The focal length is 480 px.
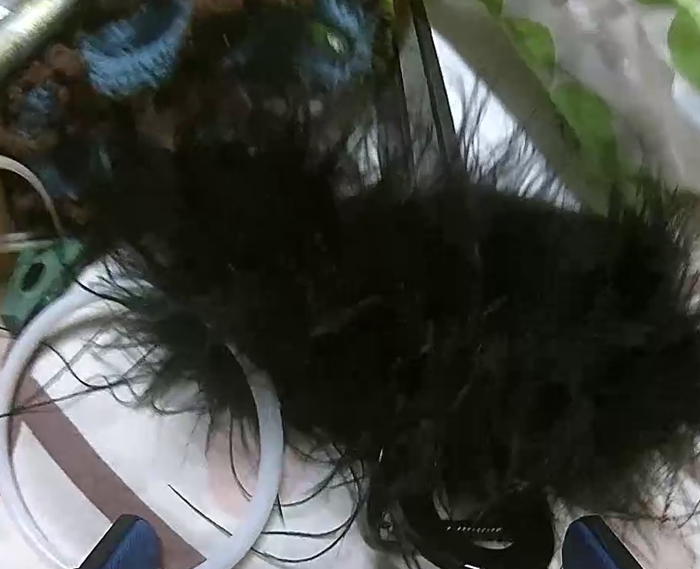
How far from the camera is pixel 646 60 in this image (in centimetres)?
9.5

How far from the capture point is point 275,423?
100 mm

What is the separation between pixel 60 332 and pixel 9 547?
0.172 feet

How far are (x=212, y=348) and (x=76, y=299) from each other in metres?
0.037

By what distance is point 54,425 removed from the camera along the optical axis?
0.091 metres

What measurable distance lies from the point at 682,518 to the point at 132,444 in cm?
16.3

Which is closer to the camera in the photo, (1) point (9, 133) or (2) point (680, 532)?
(1) point (9, 133)

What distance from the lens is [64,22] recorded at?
83 mm

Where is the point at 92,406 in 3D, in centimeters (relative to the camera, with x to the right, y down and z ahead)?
(-5.9, 2.5, 9.5)

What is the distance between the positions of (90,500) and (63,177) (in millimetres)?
73

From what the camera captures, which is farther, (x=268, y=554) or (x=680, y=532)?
(x=680, y=532)

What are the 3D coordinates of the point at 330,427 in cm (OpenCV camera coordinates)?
(-0.4, 3.0, 9.8)

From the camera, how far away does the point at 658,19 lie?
0.085 meters

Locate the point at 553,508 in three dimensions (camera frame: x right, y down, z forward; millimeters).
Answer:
(50, 52, 99)

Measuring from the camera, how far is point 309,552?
0.302ft

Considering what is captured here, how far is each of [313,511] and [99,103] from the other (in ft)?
0.336

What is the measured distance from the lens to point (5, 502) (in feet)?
0.261

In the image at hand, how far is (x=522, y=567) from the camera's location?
0.090 metres

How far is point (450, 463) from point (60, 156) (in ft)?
0.358

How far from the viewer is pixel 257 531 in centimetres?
9.1
